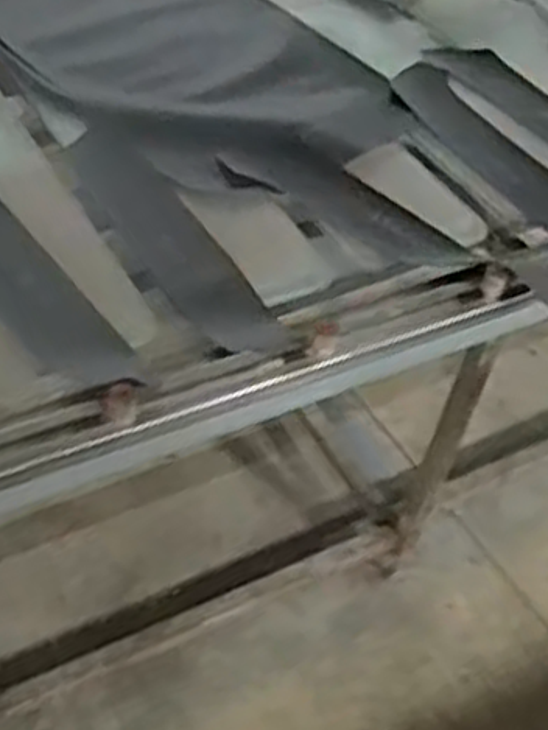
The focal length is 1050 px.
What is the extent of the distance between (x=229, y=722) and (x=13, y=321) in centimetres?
82.2

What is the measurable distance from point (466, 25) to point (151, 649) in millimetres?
1065

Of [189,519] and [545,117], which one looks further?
[189,519]

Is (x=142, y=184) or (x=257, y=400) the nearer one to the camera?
(x=257, y=400)

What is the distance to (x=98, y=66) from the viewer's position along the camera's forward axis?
140.8 cm

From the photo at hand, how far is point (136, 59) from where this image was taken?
1.427 metres

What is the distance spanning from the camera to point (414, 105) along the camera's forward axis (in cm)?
146.8

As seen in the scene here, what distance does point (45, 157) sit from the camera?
48.78 inches

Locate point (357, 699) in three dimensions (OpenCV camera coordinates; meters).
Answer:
(0.118, 0.488, 1.635)

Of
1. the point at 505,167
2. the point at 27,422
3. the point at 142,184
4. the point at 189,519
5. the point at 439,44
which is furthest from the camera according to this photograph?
the point at 189,519

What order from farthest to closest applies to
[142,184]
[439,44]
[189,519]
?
1. [189,519]
2. [439,44]
3. [142,184]

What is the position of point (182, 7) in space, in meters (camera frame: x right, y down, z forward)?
(-0.134, -0.534, 1.514)

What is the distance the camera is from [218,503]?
1.811 m

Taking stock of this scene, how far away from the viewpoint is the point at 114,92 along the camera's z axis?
1.354m

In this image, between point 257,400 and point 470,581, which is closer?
point 257,400

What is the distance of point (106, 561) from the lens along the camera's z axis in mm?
1744

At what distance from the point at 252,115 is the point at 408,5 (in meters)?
0.468

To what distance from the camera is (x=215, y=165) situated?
1.273m

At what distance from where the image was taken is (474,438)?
2107 millimetres

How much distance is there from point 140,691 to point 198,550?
0.808 ft

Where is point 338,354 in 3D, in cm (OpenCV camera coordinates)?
(6.4, -1.2, 106.5)

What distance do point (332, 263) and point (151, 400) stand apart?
1.097ft

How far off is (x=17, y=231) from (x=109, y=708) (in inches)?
31.92
